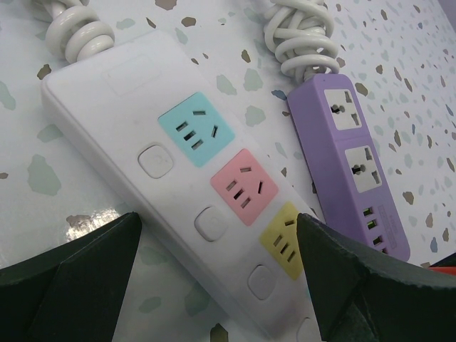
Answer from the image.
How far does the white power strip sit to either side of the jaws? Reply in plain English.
It's 3.9 cm to the left.
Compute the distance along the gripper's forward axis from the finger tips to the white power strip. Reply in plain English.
3.6 cm in the pointing direction.
